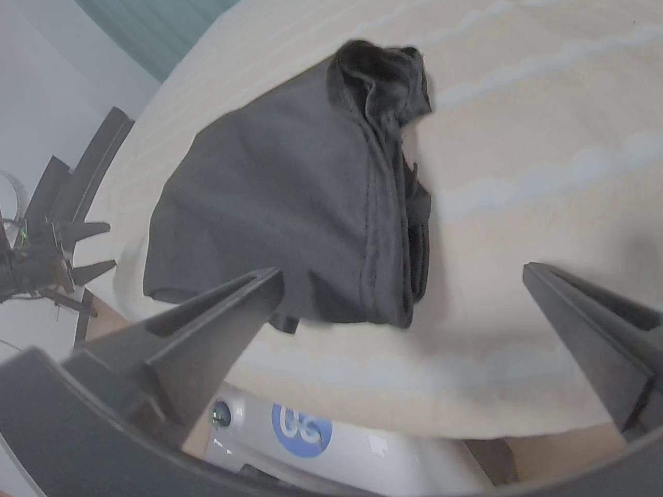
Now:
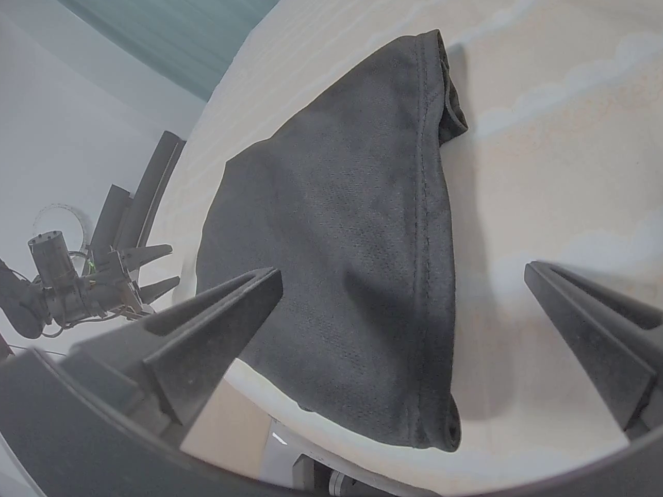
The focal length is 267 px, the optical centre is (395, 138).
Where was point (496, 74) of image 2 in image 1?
[467, 59]
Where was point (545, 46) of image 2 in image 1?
[507, 42]
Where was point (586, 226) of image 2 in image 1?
[534, 160]
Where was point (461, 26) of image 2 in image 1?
[440, 24]
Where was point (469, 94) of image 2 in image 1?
[444, 72]
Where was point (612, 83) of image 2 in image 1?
[555, 69]
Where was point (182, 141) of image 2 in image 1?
[130, 120]
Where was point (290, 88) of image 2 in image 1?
[269, 65]
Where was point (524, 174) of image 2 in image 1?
[486, 126]
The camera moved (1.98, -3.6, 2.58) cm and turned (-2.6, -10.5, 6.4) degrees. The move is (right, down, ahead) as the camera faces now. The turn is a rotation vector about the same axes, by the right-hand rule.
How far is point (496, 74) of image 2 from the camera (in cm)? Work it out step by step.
In image 1: (467, 59)
Lens distortion: small
With the camera's turn undone = (467, 59) rotated by (2.6, 10.5, -6.4) degrees = (513, 29)
Parallax in y = 29 - 74 = -45 px
Pixels from centre = 29 - 138 = -109 px
Depth = (focal length * move down - pixels from centre * move ahead) / parallax = (267 * (-3.6) - (-109) * 2.58) / (-45) = (-961.2 - (-281.22)) / (-45) = -679.98 / (-45) = 15.1 cm
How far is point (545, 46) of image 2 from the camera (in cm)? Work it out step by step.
In image 1: (507, 42)
Lens distortion: too large to triangulate
Estimated depth ≈ 13.1 cm
